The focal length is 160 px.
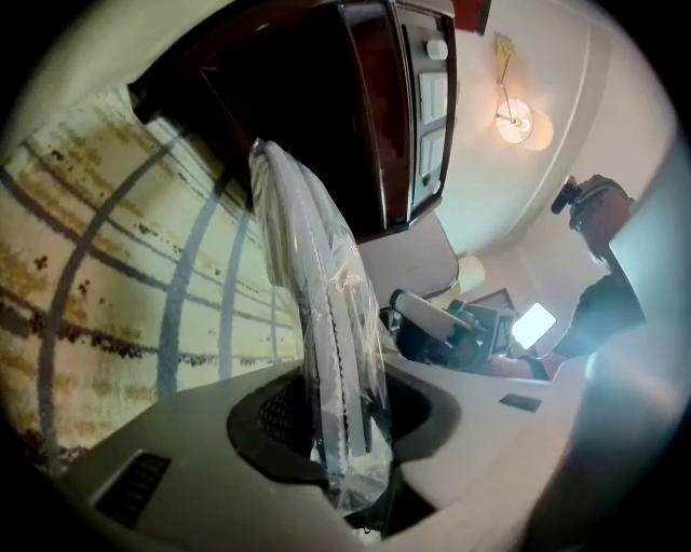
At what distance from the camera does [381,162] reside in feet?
0.861

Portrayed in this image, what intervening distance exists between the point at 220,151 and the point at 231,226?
0.632 ft

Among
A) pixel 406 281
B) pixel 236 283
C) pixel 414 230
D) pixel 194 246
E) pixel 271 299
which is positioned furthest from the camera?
pixel 414 230

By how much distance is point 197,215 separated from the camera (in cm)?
20.6

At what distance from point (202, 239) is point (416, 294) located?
70.3 cm

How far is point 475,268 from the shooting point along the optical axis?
168.3cm

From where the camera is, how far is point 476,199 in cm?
105.1

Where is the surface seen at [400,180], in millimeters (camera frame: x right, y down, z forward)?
(117, -191, 302)

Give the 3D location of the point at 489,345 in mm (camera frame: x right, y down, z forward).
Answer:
(176, 88, 149)

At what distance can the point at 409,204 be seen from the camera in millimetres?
362

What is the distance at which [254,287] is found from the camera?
0.314 metres

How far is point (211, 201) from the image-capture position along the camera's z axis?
0.784ft

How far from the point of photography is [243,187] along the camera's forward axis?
34.1 cm

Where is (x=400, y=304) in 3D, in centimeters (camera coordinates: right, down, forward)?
(6.4, 3.6, 17.7)

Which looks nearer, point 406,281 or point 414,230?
point 406,281

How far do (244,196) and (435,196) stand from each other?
51.1 cm

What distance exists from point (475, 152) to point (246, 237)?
125.3 centimetres

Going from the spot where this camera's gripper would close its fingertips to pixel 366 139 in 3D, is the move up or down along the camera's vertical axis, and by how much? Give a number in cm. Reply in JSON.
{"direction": "up", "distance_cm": 27.5}

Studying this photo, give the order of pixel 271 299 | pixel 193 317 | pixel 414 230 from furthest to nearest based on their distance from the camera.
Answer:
pixel 414 230 > pixel 271 299 > pixel 193 317

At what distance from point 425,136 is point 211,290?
1.504 ft

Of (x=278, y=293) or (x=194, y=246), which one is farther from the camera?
(x=278, y=293)

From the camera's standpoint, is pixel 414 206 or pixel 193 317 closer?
pixel 193 317

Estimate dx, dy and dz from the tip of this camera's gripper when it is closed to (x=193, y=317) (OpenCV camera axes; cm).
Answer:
(-20.8, 0.7, 6.0)

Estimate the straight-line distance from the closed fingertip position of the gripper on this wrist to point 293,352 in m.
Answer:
0.331

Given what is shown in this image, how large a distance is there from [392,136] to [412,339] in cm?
31.7

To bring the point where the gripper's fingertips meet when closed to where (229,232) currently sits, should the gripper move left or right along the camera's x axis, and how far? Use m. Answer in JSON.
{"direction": "left", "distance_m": 0.230}

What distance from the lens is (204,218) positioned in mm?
221
